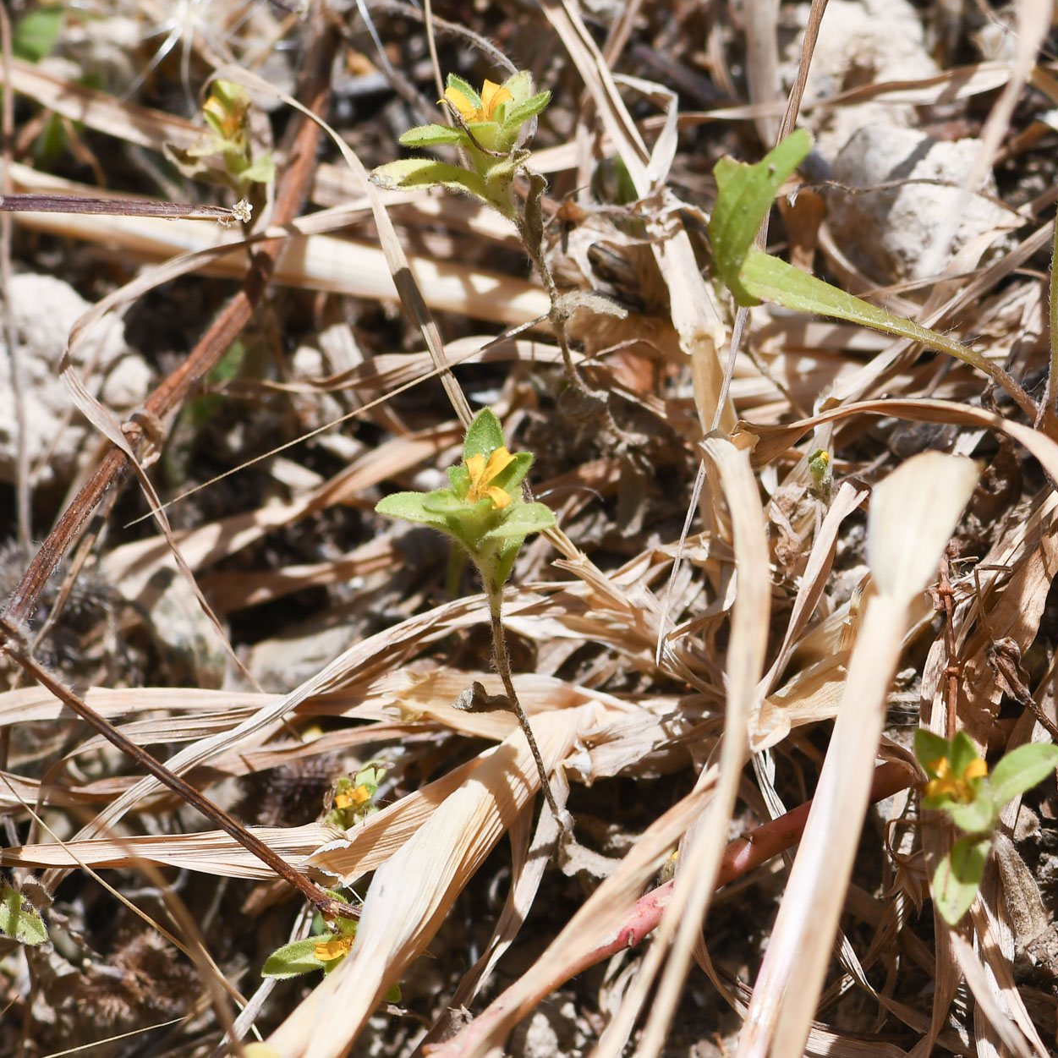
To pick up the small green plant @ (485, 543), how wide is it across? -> 2.4 cm.
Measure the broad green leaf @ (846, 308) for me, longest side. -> 4.4 cm.
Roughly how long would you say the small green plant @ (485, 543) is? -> 5.7 cm.
